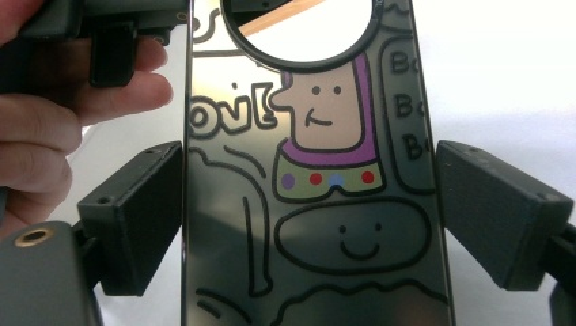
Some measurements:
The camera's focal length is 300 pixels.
Range to the surface at (231, 18)? Reply in plain English.
The estimated depth of the surface at (231, 18) from the camera is 10 centimeters.

Please compare the surface at (390, 192) and the surface at (21, 258) and say which is nearer to the camera. Reply in plain English.
In the comparison between the surface at (390, 192) and the surface at (21, 258), the closer to the camera is the surface at (21, 258).

What is the direct line distance between the surface at (231, 18) and the surface at (241, 294)? Reply in plain English.
The direct distance between the surface at (231, 18) and the surface at (241, 294) works out to 9 centimeters.

Is the surface at (242, 118) in excess of 18 centimeters from the lens? (yes/no)
No

